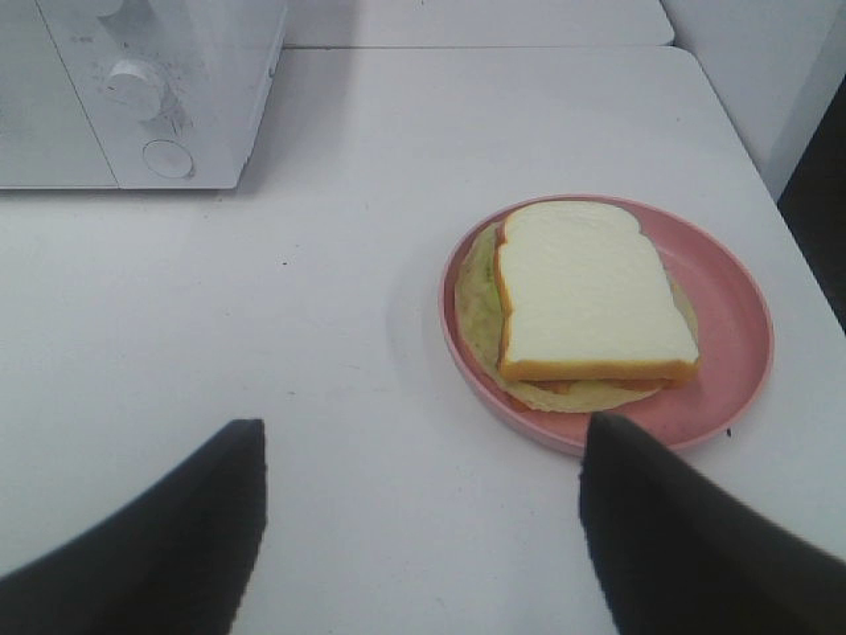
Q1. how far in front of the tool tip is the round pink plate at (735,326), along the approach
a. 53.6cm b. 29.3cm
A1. b

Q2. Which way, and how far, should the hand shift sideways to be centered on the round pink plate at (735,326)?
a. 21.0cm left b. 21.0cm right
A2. b

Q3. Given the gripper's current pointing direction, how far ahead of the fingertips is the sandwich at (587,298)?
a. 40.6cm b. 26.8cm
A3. b

